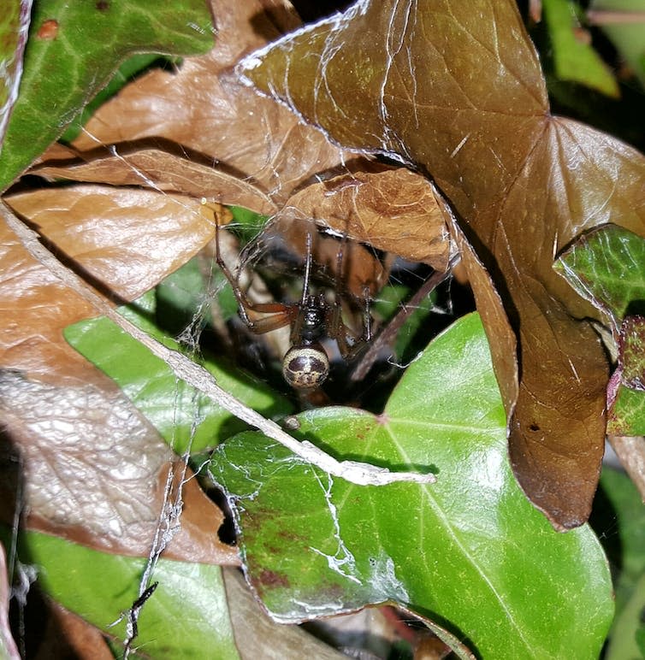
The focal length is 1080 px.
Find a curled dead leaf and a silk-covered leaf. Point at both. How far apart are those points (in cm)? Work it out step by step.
Curled dead leaf: pixel (379, 212), depth: about 11.9 cm
Silk-covered leaf: pixel (417, 527), depth: about 11.5 cm
Difference in the image plane: about 3.4 cm
Depth difference = 11.9 - 11.5 = 0.4 cm
Distance = sqrt(difference in the image plane^2 + depth difference^2) = sqrt(3.4^2 + 0.4^2) = 3.4 cm
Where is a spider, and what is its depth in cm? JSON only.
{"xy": [303, 324], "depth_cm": 14.3}
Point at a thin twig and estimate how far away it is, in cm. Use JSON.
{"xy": [397, 324], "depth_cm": 13.6}
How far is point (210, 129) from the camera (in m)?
0.12
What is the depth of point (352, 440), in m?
0.12
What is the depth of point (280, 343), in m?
0.15
